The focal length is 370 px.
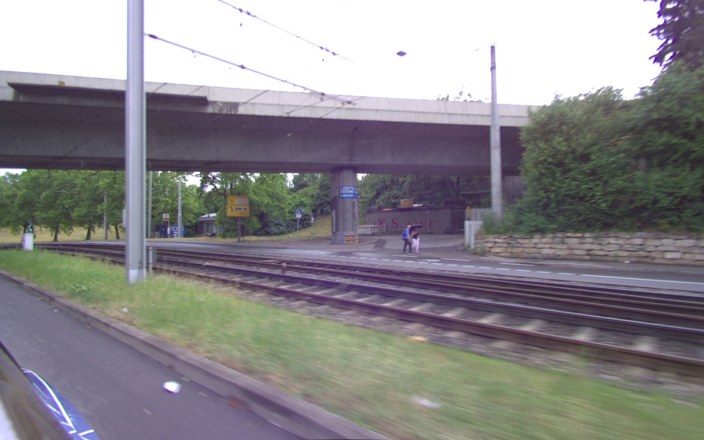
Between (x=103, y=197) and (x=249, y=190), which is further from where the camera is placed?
(x=103, y=197)

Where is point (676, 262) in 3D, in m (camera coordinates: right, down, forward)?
(13.30, 1.73, 14.74)

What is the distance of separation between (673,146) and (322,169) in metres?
22.1

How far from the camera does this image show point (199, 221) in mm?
71650

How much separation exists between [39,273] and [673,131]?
939 inches

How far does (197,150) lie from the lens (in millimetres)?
26726

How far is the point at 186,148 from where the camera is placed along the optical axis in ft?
87.0

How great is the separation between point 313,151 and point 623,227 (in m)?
20.1

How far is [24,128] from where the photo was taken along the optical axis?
2371cm

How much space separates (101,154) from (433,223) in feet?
98.6

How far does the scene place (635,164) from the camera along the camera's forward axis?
1653cm

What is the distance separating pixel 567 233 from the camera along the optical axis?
17.8 metres

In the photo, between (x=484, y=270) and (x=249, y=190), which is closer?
(x=484, y=270)

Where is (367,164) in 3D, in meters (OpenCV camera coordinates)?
(1.70, -4.28, 29.85)

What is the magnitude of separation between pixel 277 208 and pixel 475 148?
26.6 m

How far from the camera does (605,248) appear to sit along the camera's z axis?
53.7 feet

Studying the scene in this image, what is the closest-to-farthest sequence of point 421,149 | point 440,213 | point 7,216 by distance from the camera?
point 421,149
point 440,213
point 7,216

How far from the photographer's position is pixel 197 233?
242ft

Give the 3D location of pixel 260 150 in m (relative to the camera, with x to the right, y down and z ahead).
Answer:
(-6.51, -5.04, 27.67)

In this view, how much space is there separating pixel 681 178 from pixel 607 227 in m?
3.46

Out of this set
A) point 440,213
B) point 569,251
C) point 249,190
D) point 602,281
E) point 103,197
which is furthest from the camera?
point 103,197

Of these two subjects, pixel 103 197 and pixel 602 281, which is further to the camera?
pixel 103 197

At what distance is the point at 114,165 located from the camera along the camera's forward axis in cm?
2678
